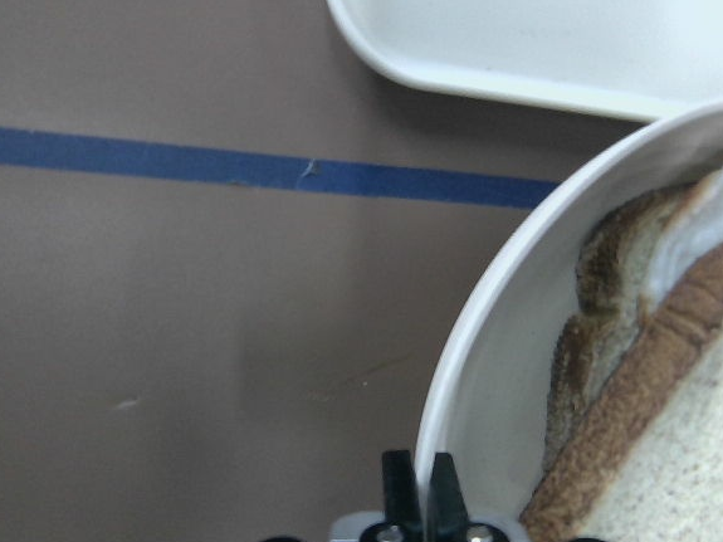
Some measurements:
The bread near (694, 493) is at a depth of 0.143 meters.
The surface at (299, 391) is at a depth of 0.194 meters.
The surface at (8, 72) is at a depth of 0.158 meters.
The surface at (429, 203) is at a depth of 0.193 meters.
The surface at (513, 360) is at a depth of 0.159 meters.
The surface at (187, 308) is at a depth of 0.181 meters.
